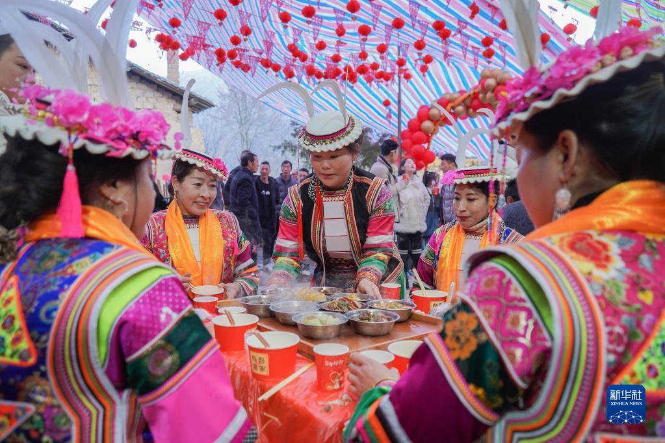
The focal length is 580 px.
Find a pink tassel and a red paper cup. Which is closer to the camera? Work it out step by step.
Pink tassel: at (70, 206), depth ≈ 100.1 cm
Red paper cup: at (272, 354), depth ≈ 130.0 cm
Compare the depths: 100.1 < 130.0
Closer: pink tassel
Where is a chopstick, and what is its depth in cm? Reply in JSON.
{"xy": [285, 382], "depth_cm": 130.0}
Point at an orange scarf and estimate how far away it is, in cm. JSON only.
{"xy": [90, 229], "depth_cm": 102.7}
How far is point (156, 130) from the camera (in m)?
1.109
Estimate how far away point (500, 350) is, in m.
0.860
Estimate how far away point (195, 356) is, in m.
0.982
